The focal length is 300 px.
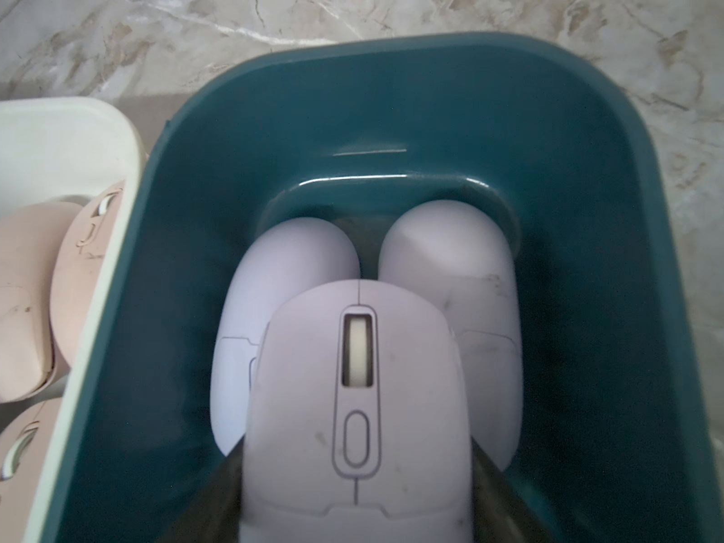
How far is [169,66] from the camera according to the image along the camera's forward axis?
0.723ft

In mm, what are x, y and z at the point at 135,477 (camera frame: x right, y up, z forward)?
(-77, -65, 101)

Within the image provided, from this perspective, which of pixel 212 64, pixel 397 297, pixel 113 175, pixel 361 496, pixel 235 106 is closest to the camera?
pixel 361 496

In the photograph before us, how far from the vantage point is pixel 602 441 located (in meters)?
0.09

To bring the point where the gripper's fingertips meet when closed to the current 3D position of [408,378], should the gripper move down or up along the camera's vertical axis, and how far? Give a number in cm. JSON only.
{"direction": "up", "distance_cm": 2.6}

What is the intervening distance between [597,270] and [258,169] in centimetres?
14.1

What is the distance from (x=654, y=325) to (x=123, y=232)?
15.9 cm

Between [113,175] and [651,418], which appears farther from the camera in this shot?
[113,175]

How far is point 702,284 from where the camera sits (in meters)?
0.13

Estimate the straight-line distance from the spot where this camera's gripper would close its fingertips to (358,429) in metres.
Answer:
0.03

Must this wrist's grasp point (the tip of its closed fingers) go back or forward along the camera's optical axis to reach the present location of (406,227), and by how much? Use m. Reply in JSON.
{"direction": "forward", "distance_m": 0.032}

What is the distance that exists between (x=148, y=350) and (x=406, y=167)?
0.430ft

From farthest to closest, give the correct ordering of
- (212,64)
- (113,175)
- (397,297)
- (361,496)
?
(212,64) → (113,175) → (397,297) → (361,496)

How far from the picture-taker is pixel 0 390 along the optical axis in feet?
0.48

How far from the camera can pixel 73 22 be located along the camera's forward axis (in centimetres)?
25.4

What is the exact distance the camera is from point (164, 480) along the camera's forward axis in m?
0.11

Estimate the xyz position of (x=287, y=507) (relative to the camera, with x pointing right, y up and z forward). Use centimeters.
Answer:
(-1.6, -4.6, 6.4)

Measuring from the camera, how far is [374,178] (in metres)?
0.16

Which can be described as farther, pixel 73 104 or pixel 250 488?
pixel 73 104

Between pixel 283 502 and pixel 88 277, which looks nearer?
pixel 283 502

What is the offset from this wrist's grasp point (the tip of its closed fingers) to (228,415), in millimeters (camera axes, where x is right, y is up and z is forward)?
(-49, 0, 19)

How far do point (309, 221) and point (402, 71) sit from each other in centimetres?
6.9

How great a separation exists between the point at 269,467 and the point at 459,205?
0.11 m

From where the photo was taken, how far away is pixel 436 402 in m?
0.07

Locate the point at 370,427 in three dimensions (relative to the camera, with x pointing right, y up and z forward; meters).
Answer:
(0.002, -0.033, 0.068)

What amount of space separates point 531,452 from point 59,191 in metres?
0.28

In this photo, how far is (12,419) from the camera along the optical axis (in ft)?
0.51
